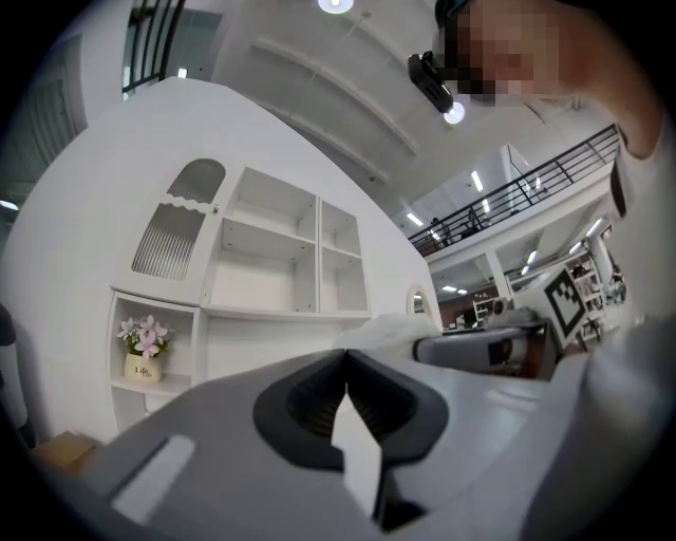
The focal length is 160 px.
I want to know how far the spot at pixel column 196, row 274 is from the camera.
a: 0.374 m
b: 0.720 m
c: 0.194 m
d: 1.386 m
a: 0.374 m
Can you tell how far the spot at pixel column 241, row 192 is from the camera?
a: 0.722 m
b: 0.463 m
a: 0.722 m
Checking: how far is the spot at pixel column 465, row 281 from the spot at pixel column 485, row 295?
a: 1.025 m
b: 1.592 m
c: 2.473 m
b: 1.592 m
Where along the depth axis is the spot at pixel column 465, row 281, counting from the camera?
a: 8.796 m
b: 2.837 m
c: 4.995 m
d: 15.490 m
c: 4.995 m
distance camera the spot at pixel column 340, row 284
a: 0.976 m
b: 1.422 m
a: 0.976 m
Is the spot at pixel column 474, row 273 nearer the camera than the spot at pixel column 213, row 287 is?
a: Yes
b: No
b: No
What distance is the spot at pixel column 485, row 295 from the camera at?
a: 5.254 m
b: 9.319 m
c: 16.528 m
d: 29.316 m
a: 5.254 m
